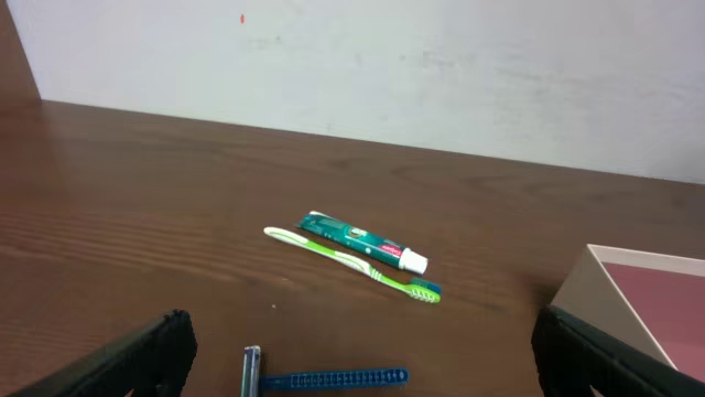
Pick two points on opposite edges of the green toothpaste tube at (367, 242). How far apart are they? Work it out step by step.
True size: about 14.0 cm
Edge pixels: (305, 217), (426, 267)
Size in the image = sqrt((426 - 305)^2 + (267 - 217)^2) = 131 px
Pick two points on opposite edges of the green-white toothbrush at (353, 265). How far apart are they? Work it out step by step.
True size: about 18.3 cm
Edge pixels: (264, 233), (439, 296)
Size in the image = sqrt((439 - 264)^2 + (296 - 233)^2) = 186 px
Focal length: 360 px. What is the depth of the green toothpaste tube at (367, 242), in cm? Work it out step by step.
Distance = focal length * true size / size in the image = 360 * 14.0 / 131 = 38.5 cm
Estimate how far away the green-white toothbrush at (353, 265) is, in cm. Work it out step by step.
Distance = focal length * true size / size in the image = 360 * 18.3 / 186 = 35.4 cm
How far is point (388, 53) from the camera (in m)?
0.542
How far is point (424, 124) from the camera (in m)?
0.595
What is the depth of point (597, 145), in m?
0.595
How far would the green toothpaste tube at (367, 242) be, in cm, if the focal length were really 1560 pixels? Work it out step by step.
Distance = focal length * true size / size in the image = 1560 * 14.0 / 131 = 166.7 cm
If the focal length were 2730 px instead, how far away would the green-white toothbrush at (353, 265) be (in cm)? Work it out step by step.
Distance = focal length * true size / size in the image = 2730 * 18.3 / 186 = 268.6 cm
